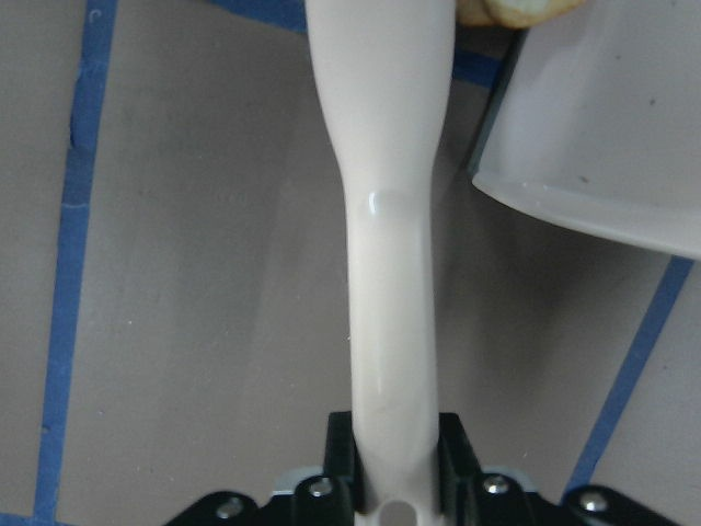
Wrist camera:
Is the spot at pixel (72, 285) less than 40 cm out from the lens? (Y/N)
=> Y.
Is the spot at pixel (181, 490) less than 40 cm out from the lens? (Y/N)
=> Y.
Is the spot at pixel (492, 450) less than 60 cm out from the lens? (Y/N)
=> Y.
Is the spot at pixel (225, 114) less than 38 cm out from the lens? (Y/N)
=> Y.
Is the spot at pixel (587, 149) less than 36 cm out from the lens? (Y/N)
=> Y.
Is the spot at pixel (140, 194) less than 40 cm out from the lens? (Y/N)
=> Y.
